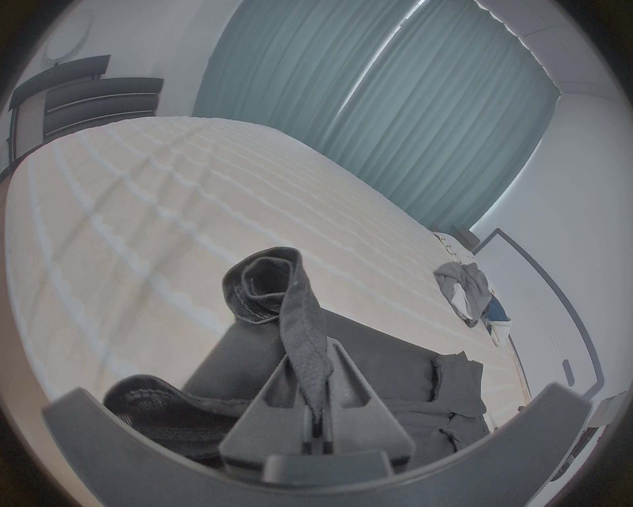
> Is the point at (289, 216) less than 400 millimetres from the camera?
Yes.
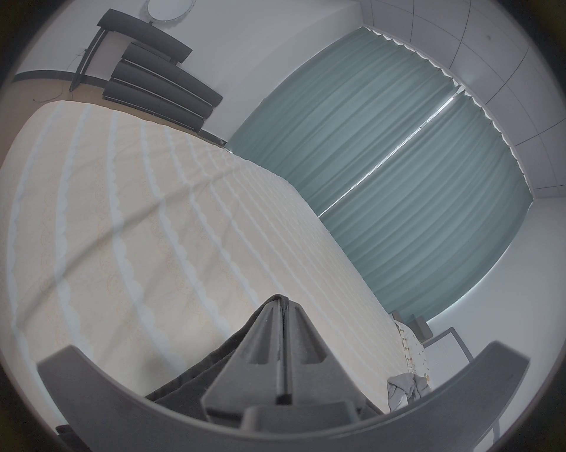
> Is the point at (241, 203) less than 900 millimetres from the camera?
Yes.
